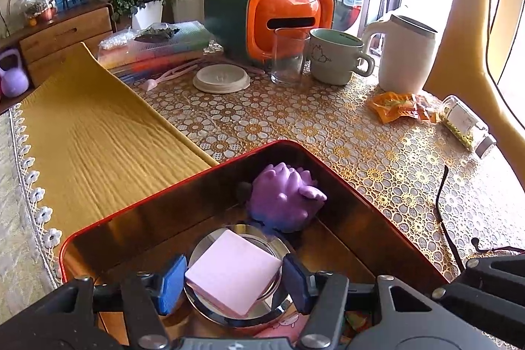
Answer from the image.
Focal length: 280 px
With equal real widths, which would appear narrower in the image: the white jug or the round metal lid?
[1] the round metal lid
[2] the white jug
2
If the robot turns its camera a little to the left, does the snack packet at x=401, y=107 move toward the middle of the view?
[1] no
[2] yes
1
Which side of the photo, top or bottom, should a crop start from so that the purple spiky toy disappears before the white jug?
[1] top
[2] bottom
2
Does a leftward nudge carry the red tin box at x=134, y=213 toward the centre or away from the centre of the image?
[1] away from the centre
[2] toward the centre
1
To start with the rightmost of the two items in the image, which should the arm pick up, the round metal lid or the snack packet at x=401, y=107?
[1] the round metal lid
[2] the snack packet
2
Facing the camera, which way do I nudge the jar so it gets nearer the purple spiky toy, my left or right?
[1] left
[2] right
2
